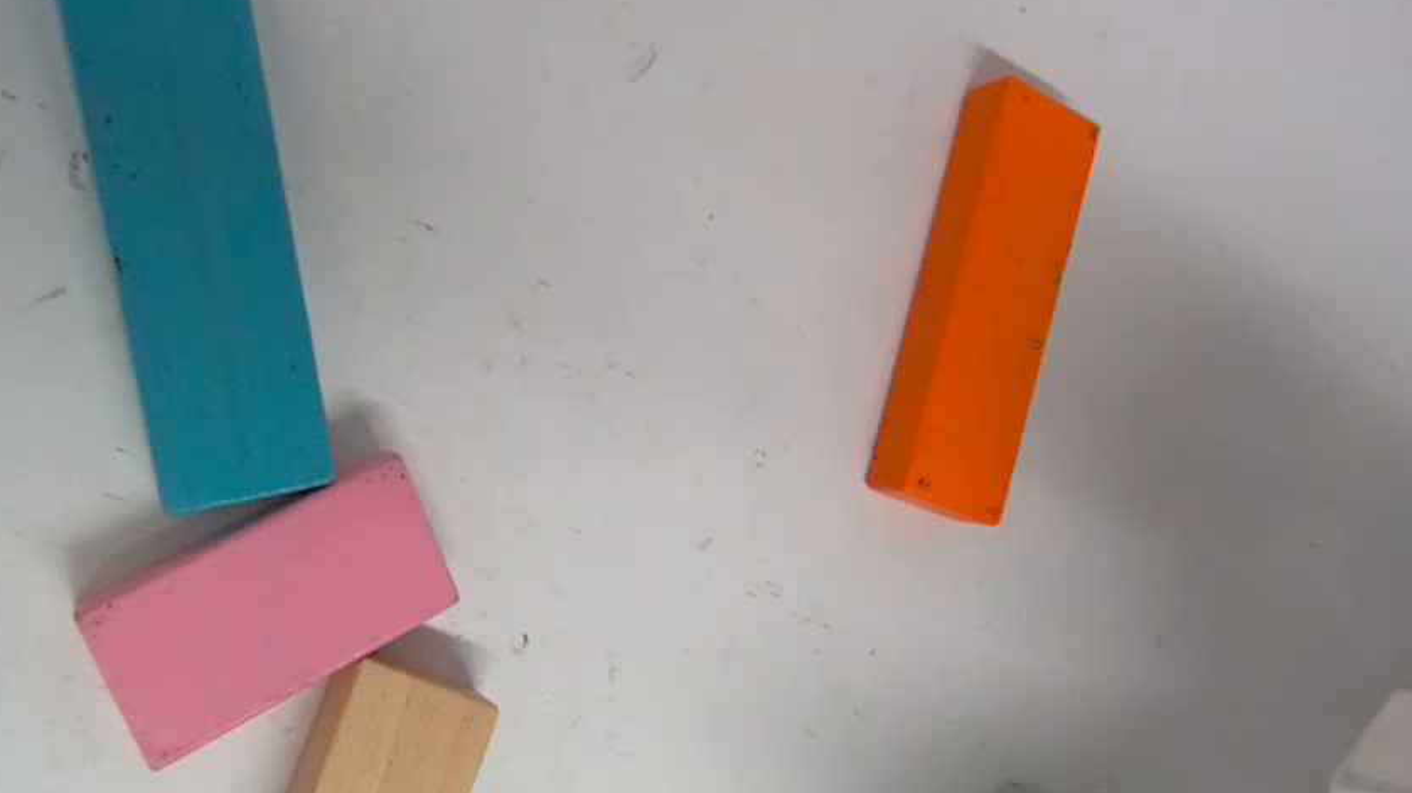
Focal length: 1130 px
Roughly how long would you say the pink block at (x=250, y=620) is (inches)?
2.3 inches.
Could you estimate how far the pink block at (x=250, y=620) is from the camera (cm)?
19.2 centimeters.
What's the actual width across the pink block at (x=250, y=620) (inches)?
1.1 inches.
